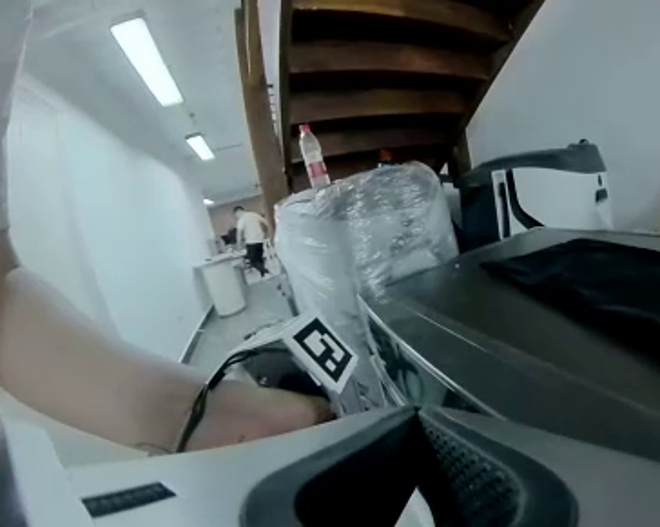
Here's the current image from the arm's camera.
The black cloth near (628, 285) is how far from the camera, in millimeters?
roughly 189 mm

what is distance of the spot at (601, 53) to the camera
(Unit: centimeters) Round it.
roughly 66 cm

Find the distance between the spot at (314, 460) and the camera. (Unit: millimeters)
roughly 71 mm

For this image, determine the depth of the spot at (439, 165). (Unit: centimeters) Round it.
roughly 198 cm

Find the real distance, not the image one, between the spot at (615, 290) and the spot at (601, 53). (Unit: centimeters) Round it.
roughly 140 cm

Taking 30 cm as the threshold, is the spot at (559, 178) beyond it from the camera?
yes

